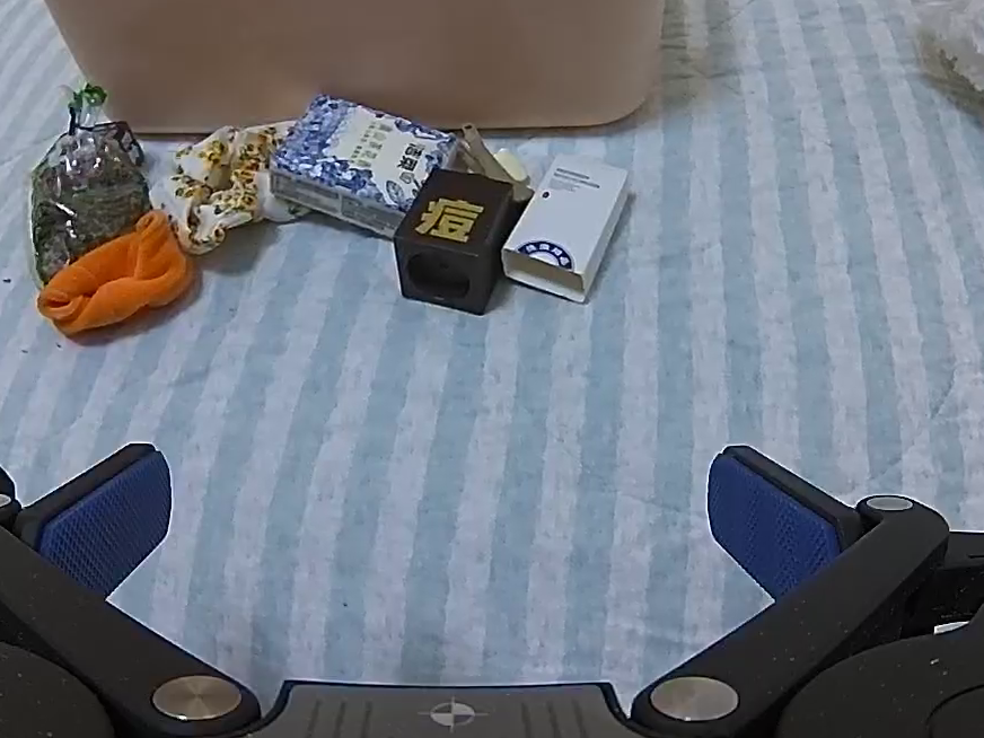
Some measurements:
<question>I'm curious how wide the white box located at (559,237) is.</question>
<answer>32 mm</answer>
